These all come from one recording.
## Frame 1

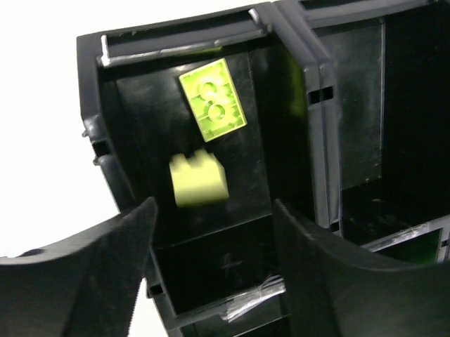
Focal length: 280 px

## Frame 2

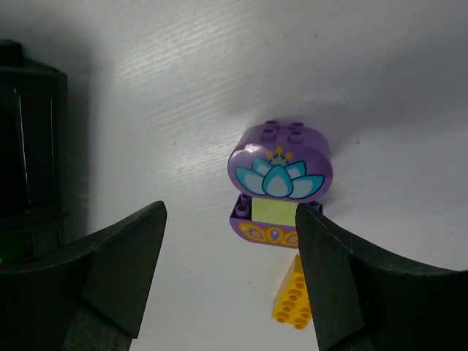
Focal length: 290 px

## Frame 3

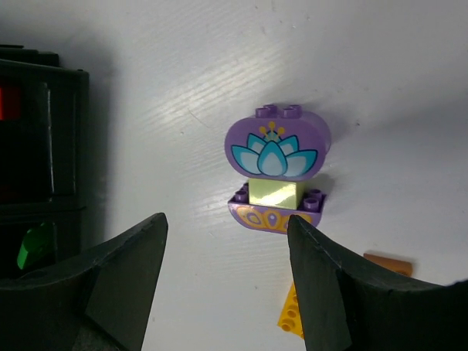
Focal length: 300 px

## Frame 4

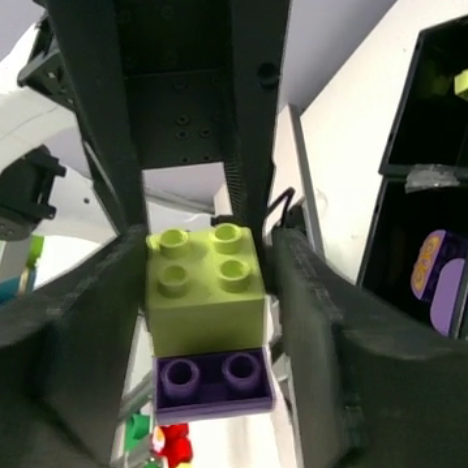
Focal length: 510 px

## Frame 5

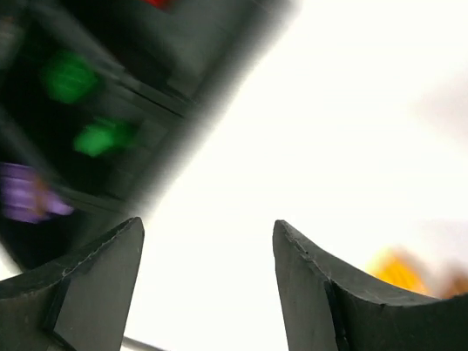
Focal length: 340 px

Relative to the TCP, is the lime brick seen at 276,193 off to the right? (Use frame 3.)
yes
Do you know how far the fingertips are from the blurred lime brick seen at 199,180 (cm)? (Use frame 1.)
I estimate 2.3 centimeters.
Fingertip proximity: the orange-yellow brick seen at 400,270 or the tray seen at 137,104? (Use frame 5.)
The closer one is the tray.
